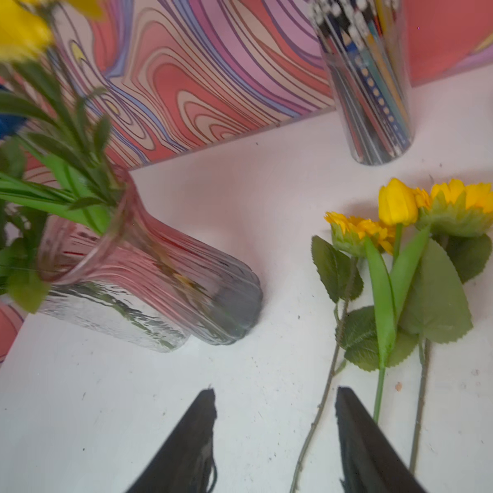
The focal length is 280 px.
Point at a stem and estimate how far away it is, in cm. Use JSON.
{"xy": [354, 259], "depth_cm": 31.6}
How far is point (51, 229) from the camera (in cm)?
23.0
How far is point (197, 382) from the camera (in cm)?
35.8
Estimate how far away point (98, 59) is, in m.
0.522
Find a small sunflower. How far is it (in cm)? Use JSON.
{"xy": [461, 209], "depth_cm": 24.8}
